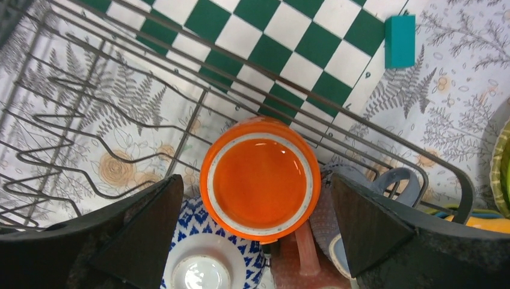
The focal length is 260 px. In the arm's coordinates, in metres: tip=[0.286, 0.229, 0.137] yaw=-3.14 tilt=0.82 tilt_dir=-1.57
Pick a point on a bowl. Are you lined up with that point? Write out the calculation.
Bowl: at (259, 171)
Spot straight below the gripper: (256, 173)
Error right in the image ≈ 0.002 m
Error up in the image ≈ 0.001 m
Image right, in the arm's axes = (cos(yaw), sin(yaw)) = (cos(-3.14), sin(-3.14)) = (-1.000, -0.002)
Image up, in the arm's axes = (-sin(yaw), cos(yaw)) = (0.002, -1.000)
Move = error right × image right + error up × image up = 0.002 × (-1.000, -0.002) + 0.001 × (0.002, -1.000) = (-0.002, -0.001) m
Goal = tip + move = (0.286, 0.229) + (-0.002, -0.001) = (0.284, 0.228) m
Distance to move = √((-0.002)² + (-0.001)²) = 0.002 m
Lined up (within 0.02 m)? 0.002 < 0.02, so yes
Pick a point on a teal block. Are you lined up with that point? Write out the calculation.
Teal block: at (399, 24)
Spot straight below the gripper: (256, 173)
Error right in the image ≈ 0.141 m
Error up in the image ≈ 0.134 m
Image right, in the arm's axes = (cos(yaw), sin(yaw)) = (cos(-3.14), sin(-3.14)) = (-1.000, -0.002)
Image up, in the arm's axes = (-sin(yaw), cos(yaw)) = (0.002, -1.000)
Move = error right × image right + error up × image up = 0.141 × (-1.000, -0.002) + 0.134 × (0.002, -1.000) = (-0.141, -0.134) m
Goal = tip + move = (0.286, 0.229) + (-0.141, -0.134) = (0.145, 0.095) m
Distance to move = √((-0.141)² + (-0.134)²) = 0.195 m
Lined up (within 0.02 m)? 0.195 ≥ 0.02, so no
